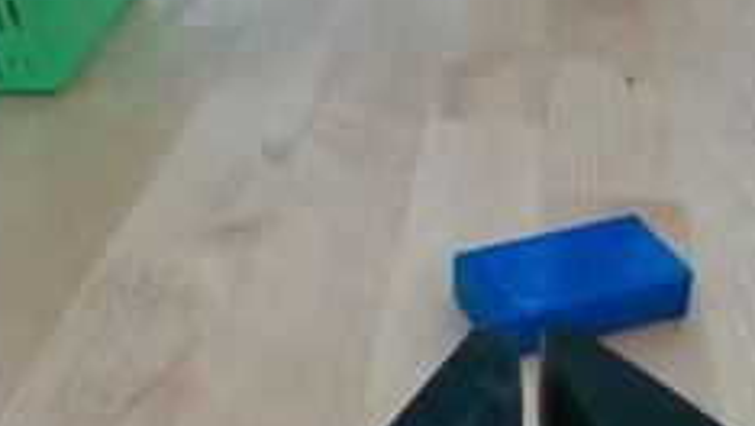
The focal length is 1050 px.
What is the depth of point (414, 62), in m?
0.456
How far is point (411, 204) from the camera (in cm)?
36.0
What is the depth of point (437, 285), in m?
0.323
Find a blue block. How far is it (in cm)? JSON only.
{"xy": [592, 279], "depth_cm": 29.8}
